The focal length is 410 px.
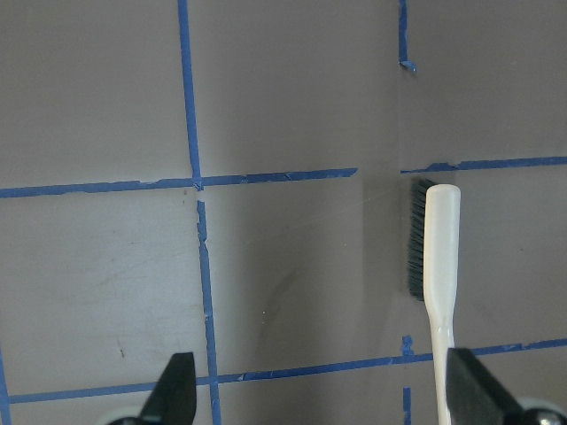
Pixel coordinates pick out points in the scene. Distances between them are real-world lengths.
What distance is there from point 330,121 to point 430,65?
0.435 feet

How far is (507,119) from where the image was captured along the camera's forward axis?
19.43 inches

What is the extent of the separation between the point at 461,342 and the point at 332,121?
323 mm

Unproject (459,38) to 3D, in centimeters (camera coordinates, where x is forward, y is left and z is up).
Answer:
(47.5, -20.1, 20.3)

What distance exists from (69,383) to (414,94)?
52.5cm

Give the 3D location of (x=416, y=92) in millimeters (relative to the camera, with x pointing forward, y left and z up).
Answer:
(478, -152, 142)

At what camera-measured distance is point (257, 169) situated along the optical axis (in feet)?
1.544

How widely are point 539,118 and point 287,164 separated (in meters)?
0.313

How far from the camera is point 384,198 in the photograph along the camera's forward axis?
49.0cm

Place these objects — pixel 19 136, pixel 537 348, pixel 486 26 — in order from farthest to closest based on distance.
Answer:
1. pixel 537 348
2. pixel 486 26
3. pixel 19 136

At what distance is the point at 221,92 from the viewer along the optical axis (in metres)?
0.456

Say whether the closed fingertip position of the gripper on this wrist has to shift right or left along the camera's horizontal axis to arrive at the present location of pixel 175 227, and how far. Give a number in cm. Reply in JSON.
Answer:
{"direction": "left", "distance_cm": 13.8}

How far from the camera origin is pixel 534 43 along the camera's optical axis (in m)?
0.485

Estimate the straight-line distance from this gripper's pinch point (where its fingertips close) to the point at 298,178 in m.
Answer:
0.331

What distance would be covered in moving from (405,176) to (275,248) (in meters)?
0.176

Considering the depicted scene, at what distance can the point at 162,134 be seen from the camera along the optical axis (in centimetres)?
45.5

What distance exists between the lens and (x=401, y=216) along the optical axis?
49.5cm

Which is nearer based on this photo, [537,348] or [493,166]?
[493,166]

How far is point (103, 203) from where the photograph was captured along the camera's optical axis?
45.7 centimetres

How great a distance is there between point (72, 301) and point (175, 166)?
7.64 inches

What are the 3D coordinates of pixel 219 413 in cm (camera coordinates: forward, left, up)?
(50.2, 8.1, -24.3)

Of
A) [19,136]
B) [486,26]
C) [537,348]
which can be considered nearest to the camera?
[19,136]

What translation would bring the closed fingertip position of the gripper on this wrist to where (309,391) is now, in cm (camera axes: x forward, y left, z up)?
(35.0, -1.7, -16.4)

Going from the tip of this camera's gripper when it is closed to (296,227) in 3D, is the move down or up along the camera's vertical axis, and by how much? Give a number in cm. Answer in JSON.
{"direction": "up", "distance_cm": 4.1}

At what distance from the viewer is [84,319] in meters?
0.471

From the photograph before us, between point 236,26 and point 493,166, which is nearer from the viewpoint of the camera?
point 236,26
